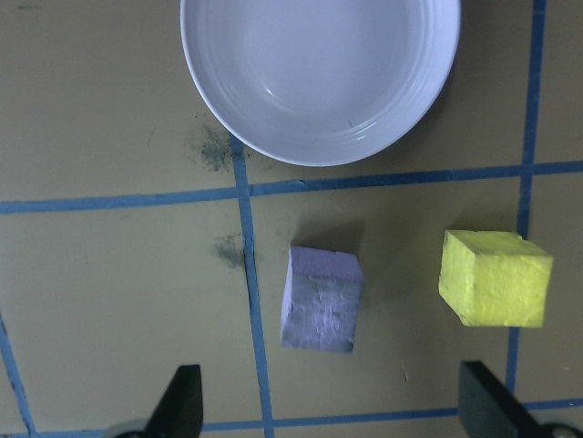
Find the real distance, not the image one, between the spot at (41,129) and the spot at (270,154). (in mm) 191 millimeters
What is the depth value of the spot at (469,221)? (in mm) 365 millimeters
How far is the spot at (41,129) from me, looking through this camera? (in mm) 343 millimeters
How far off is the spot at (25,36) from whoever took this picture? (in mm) 324 millimeters
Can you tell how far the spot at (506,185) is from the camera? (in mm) 357 millimeters
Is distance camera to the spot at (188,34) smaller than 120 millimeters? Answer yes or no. no
